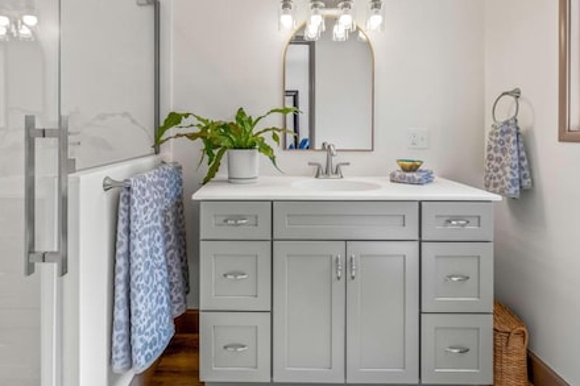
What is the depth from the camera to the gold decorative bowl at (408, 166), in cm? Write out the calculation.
Edge pixels: (396, 163), (422, 163)
True size across the line of sight ≈ 13.3 cm
Apparent size = 422 - 396 = 26 px
Focal length ≈ 410 px
Distance from the camera = focal length · true size / apparent size = 410 · 13.3 / 26 = 209.7 cm
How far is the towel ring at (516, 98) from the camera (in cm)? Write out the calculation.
Edge pixels: (515, 87), (515, 119)
True size across the line of sight ≈ 15.1 cm
Apparent size = 119 - 87 = 32 px
Distance from the camera = focal length · true size / apparent size = 410 · 15.1 / 32 = 193.5 cm
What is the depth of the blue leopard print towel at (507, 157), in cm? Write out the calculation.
Edge pixels: (511, 117), (511, 198)
True size across the line of sight ≈ 36.8 cm
Apparent size = 198 - 117 = 81 px
Distance from the camera = focal length · true size / apparent size = 410 · 36.8 / 81 = 186.3 cm
